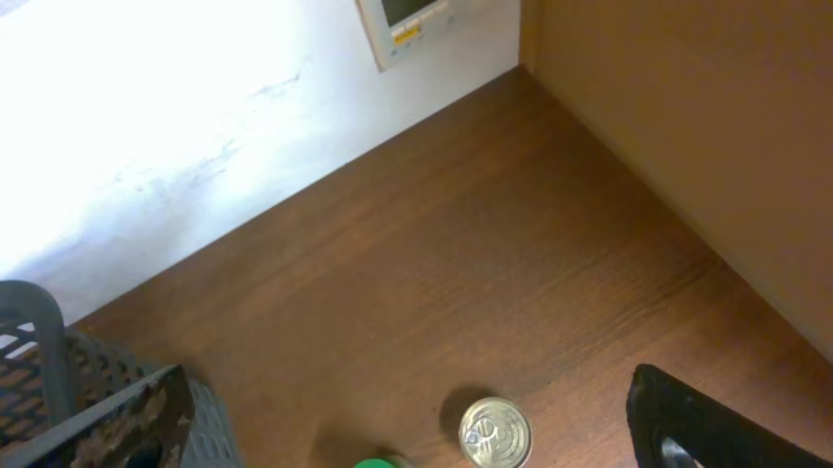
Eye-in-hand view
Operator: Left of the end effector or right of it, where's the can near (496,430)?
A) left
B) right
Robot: B
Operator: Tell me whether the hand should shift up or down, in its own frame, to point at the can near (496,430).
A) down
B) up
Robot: A
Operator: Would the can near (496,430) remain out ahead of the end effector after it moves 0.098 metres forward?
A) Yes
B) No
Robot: A
